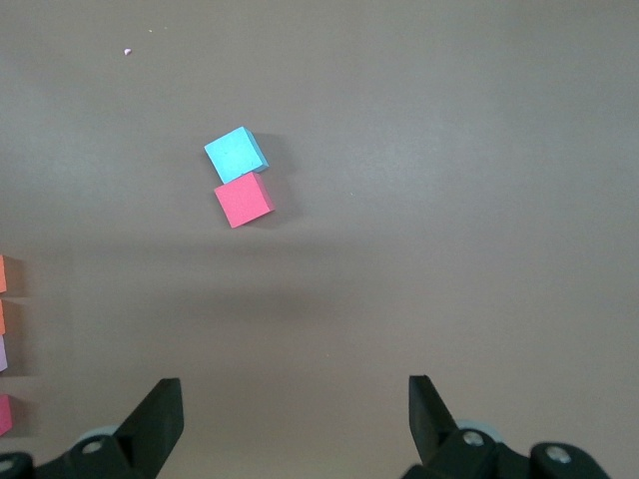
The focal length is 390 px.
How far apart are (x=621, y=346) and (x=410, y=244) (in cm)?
36.6

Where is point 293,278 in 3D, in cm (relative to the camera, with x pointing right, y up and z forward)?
(-4.5, -5.9, 60.3)

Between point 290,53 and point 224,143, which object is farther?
point 290,53

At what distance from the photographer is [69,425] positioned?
25.59 inches

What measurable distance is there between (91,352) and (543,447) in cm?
70.3

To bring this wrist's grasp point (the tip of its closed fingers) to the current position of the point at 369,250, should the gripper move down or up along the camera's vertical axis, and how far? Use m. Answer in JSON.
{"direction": "up", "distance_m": 0.045}

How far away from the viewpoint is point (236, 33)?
0.560 m

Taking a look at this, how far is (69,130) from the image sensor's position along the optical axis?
58.8cm

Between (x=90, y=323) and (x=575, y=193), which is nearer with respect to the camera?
(x=575, y=193)

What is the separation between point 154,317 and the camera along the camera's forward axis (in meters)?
0.621

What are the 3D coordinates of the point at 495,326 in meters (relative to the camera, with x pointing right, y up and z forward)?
(0.271, -0.134, 0.599)

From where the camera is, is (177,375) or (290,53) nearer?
(290,53)

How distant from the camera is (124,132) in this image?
58.5 centimetres

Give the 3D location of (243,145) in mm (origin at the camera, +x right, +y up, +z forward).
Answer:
(-107, 130, 523)

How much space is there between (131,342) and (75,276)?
13.9 centimetres

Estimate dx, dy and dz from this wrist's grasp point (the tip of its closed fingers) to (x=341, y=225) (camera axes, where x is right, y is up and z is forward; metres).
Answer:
(0.041, 0.084, 0.425)

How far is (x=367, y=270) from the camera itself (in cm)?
59.6

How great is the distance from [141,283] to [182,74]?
330 millimetres

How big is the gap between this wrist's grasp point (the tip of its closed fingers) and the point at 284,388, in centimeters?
49.9

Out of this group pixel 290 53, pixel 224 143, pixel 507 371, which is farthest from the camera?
pixel 507 371

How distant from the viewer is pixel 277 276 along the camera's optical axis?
23.75 inches

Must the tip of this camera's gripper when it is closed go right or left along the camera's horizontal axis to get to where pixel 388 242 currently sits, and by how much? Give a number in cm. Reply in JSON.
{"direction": "right", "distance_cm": 11.3}

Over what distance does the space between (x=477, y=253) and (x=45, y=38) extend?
726 millimetres

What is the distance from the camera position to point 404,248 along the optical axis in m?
0.589

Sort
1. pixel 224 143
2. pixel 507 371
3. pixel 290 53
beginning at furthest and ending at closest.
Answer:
pixel 507 371
pixel 290 53
pixel 224 143

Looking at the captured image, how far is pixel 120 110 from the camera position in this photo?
0.581m

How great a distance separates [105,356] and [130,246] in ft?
0.628
